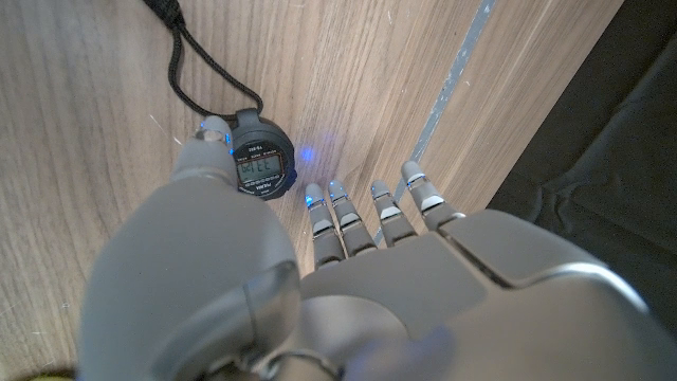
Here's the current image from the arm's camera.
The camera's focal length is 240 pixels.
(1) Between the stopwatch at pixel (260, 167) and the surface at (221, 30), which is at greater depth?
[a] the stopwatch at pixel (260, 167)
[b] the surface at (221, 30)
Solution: a
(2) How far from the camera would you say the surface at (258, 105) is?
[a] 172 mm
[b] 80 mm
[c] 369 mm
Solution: a
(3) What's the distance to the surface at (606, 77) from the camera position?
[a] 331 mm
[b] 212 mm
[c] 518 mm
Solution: a
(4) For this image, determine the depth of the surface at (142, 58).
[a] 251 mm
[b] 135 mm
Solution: b
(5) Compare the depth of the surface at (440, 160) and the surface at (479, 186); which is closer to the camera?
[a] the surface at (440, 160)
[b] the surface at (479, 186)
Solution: a
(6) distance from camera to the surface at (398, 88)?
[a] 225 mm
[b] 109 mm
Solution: a
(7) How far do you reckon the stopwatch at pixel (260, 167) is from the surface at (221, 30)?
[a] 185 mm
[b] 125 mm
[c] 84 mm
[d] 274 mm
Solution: c
